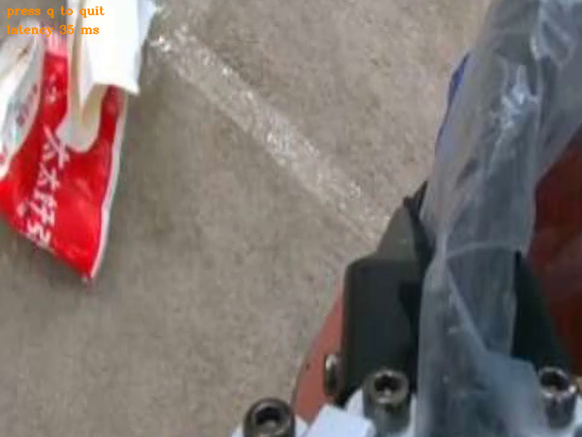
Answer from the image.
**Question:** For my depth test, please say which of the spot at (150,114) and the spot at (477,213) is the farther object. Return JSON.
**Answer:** {"value": "spot at (150,114)"}

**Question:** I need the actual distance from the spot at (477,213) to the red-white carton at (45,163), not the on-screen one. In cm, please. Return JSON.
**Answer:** {"value_cm": 43.3}

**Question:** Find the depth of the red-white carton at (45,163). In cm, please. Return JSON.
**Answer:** {"value_cm": 47.4}

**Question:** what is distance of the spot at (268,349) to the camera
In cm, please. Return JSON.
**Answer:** {"value_cm": 51.9}

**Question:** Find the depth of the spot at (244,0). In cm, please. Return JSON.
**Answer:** {"value_cm": 65.9}

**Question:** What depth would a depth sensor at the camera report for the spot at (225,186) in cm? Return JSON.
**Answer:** {"value_cm": 56.4}

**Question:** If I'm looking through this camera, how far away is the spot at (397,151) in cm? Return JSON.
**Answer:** {"value_cm": 66.1}

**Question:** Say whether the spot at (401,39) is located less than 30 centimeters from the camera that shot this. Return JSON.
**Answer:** {"value": false}

